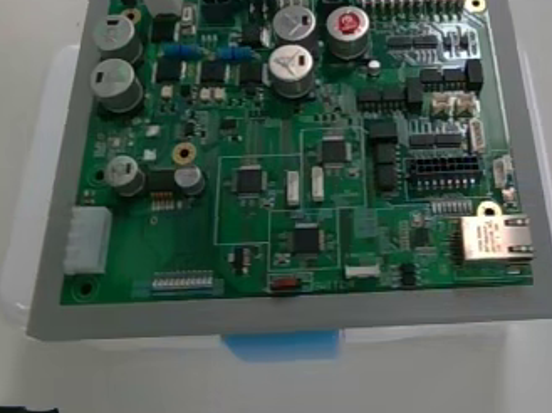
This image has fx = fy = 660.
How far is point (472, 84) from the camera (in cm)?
27.3
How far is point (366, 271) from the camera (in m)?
0.24
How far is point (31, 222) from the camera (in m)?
0.29
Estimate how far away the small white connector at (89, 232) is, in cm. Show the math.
True span ~ 2.4 cm
Endpoints: (83, 272), (93, 207)
Span in pixels = sqrt((93 - 83)**2 + (272 - 207)**2) = 66 px
Depth = focal length * true span / span in pixels = 660 * 2.4 / 66 = 24.0 cm
